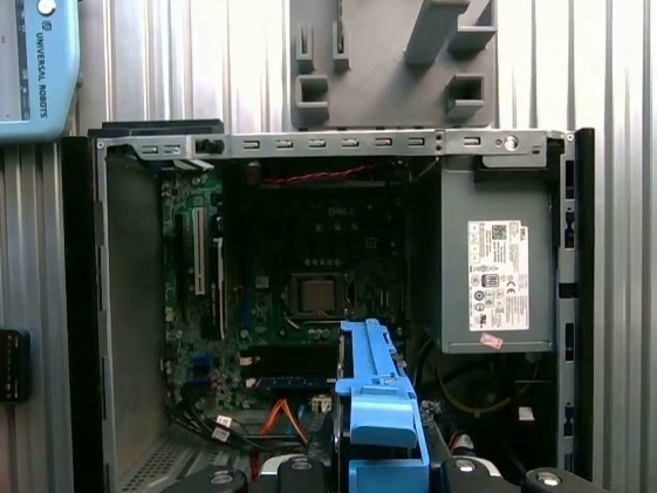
Q1. I'd like to know the distance between the spot at pixel (206, 218) and the spot at pixel (214, 216). Report lengths in millimetres.
A1. 8 mm

Q2. What's the depth to the spot at pixel (121, 105)?
A) 233 mm
B) 1008 mm
C) 485 mm
A2. C)

Q3. What is the distance between the spot at pixel (630, 162) and the spot at pixel (253, 255), measured point to point?
A) 860 mm
B) 3957 mm
C) 1845 mm
D) 401 mm
A3. D)

Q4. How far is the spot at pixel (630, 162) from where the picture was taken?
A) 876 mm
B) 1641 mm
C) 468 mm
D) 3073 mm
A4. C)

Q5. Distance of the spot at pixel (642, 283) from the lens?
A) 316 mm
B) 213 mm
C) 470 mm
A5. C)

Q6. Let me know the depth of the spot at pixel (253, 255).
A) 468 mm
B) 218 mm
C) 1003 mm
A6. A)

